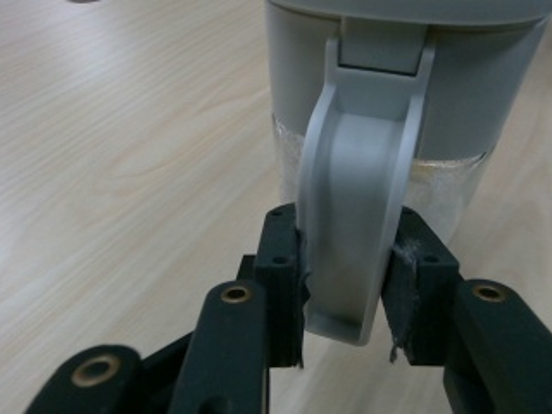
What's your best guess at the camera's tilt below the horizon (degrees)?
47
